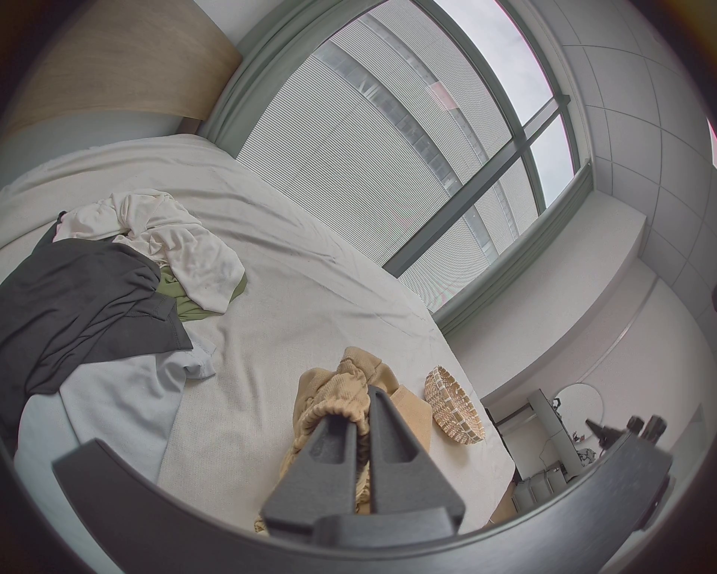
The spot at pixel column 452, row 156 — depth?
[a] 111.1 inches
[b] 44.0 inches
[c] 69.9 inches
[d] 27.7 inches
b
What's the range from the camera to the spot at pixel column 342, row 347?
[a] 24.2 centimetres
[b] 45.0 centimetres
b
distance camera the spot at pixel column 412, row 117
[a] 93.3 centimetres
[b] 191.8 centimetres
a
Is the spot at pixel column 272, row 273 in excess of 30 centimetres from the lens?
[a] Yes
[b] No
a
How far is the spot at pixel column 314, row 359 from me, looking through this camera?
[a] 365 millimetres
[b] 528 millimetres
a
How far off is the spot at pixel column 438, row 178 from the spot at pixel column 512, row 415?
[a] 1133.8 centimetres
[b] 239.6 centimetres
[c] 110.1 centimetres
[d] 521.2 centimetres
b
